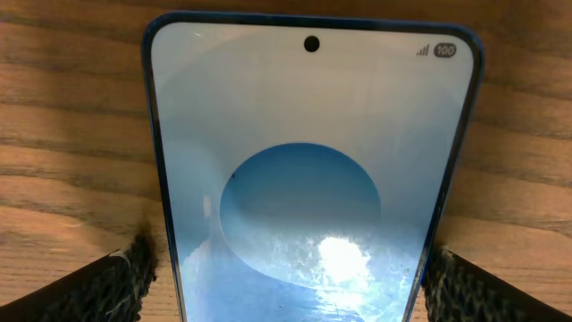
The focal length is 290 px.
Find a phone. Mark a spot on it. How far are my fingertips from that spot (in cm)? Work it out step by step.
Where the fingertips would meet: pixel (285, 264), depth ≈ 9.5 cm
Phone: pixel (310, 106), depth ≈ 7.0 cm
Ahead = object depth − fingertip depth = 7.0 − 9.5 = -2.5 cm
Right of the fingertips ≈ 0.6 cm
Down from the fingertips ≈ -4.7 cm
Distance = √(ahead² + right² + down²) = √((-2.5)² + 0.6² + (-4.7)²) = 5.4 cm
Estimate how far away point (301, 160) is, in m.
0.075
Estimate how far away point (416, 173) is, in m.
0.076
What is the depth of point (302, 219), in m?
0.081
